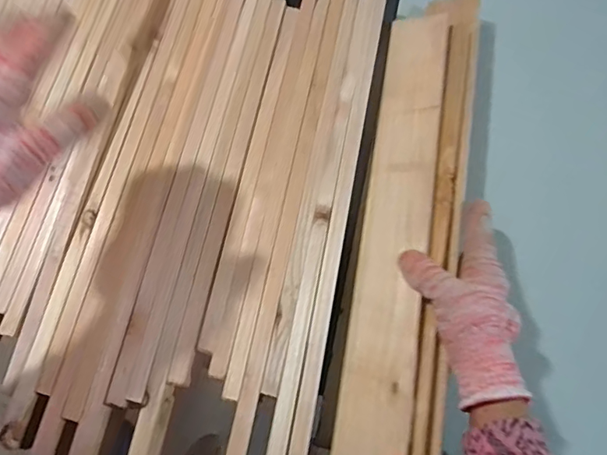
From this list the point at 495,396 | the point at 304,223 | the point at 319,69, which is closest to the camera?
the point at 495,396

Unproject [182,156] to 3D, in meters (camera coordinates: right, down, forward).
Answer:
(-0.119, -0.070, 0.475)

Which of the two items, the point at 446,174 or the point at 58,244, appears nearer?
the point at 58,244

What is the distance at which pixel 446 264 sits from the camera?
0.455 m

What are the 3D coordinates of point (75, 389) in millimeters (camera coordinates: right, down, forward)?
(-190, 135, 396)

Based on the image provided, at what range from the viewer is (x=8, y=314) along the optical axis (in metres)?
0.414

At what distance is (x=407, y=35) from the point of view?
0.545 m

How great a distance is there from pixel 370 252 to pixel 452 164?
12.3 centimetres

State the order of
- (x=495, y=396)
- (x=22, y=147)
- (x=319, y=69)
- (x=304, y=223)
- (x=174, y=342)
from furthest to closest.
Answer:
(x=319, y=69) → (x=304, y=223) → (x=174, y=342) → (x=495, y=396) → (x=22, y=147)

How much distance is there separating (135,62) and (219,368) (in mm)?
320

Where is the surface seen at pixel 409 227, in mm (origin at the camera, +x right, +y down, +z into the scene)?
(99, 0, 461)

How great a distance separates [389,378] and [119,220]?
0.920ft

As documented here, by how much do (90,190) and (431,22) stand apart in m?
0.399

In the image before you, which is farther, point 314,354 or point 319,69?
point 319,69

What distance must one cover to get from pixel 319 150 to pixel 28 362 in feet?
1.065

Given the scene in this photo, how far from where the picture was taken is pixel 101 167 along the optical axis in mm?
461

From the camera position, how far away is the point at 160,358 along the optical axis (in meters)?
0.408

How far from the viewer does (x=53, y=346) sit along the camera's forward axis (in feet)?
1.334

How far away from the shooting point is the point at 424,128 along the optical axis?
0.490 meters

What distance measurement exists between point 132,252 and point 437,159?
0.303m

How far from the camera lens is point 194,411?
68.3 cm

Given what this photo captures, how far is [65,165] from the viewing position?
461 mm

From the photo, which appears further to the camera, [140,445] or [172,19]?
[172,19]
